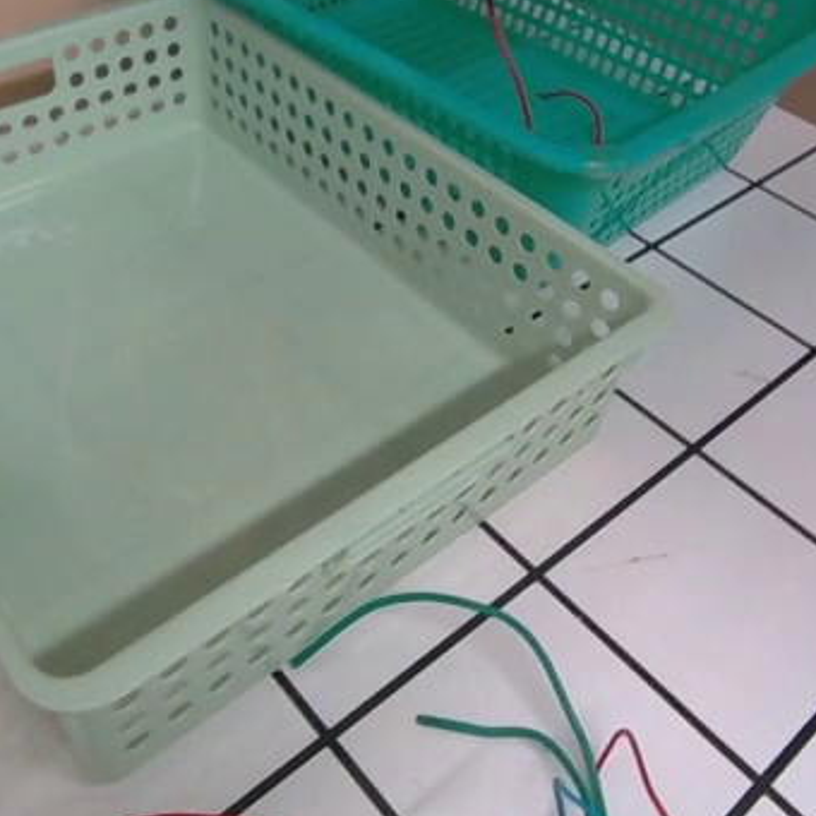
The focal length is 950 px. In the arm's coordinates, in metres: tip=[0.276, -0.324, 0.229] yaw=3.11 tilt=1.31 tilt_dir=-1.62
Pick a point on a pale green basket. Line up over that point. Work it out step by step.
Pale green basket: at (200, 339)
Spot straight below the gripper: below the image
Error right in the image ≈ -0.069 m
Error up in the image ≈ 0.278 m
Image right, in the arm's axes = (cos(yaw), sin(yaw)) = (cos(3.11), sin(3.11)) = (-1.000, 0.032)
Image up, in the arm's axes = (-sin(yaw), cos(yaw)) = (-0.032, -1.000)
Move = error right × image right + error up × image up = -0.069 × (-1.000, 0.032) + 0.278 × (-0.032, -1.000) = (0.060, -0.280) m
New position = tip + move = (0.276, -0.324) + (0.060, -0.280) = (0.336, -0.604) m
Length of the move = √(0.060² + (-0.280)²) = 0.286 m
Lined up before moving (within 0.02 m)? 0.286 ≥ 0.02, so no
